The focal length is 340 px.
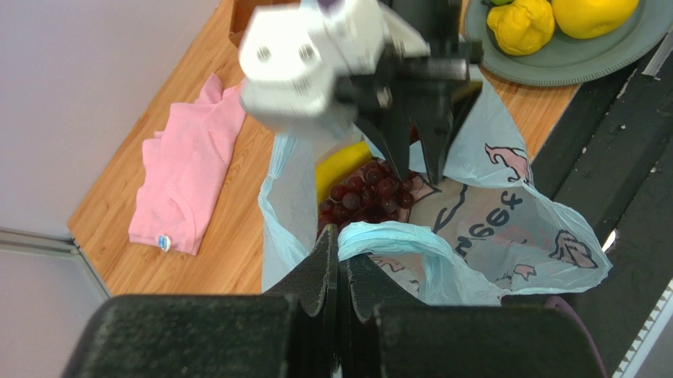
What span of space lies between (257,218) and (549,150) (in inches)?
15.67

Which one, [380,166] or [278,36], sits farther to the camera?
[380,166]

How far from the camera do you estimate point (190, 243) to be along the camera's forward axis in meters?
0.537

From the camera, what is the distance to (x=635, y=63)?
37.6cm

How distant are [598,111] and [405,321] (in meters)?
0.459

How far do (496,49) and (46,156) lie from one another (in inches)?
31.16

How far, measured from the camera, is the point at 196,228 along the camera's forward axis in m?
0.544

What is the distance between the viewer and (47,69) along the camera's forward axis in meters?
0.581

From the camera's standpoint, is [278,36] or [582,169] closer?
[278,36]

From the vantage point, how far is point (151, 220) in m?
0.588

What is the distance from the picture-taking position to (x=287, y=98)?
0.433 feet

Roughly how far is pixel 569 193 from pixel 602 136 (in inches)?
2.87

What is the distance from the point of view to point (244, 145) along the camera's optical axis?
0.578 meters

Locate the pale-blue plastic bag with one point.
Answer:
(506, 228)

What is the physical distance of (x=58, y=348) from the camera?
0.515 m

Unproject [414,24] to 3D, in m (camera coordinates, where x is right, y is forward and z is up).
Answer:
(0.037, 0.174, 0.086)

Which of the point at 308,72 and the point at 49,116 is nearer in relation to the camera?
the point at 308,72

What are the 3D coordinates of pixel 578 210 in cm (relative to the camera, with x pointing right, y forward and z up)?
(24.9, 35.4, -1.9)
